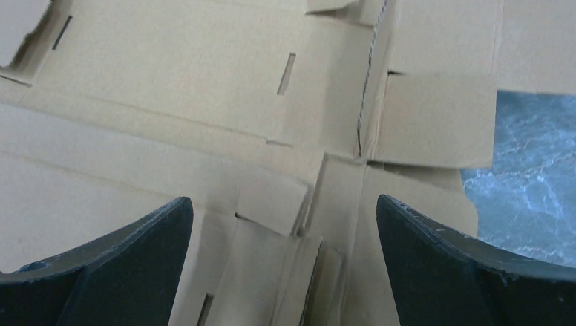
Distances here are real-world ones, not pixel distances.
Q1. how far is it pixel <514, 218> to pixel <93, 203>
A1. 25.0cm.

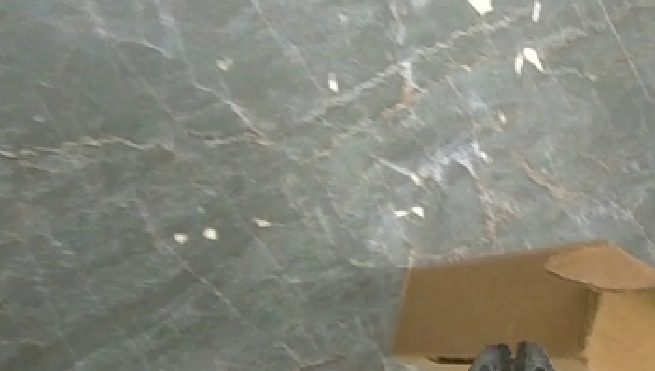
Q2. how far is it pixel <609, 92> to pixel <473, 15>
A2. 6.1cm.

